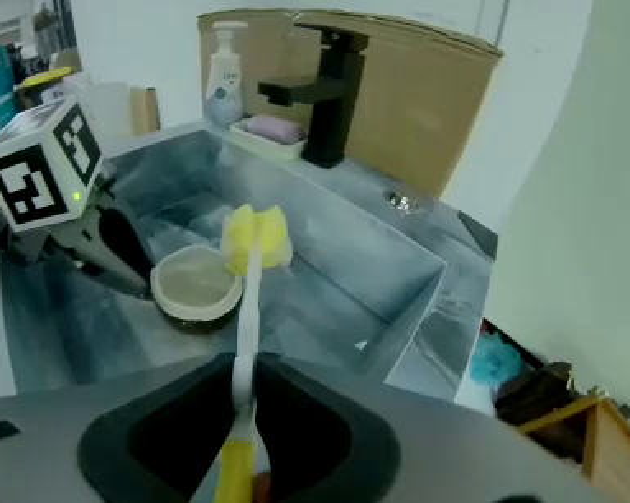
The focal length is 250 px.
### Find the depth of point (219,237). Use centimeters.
38.3 cm

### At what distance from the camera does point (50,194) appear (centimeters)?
10.1 cm

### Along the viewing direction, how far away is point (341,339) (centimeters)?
31.8 cm

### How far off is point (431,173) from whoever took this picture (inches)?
13.6 in

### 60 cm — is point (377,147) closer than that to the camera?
yes

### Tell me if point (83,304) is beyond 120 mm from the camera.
yes

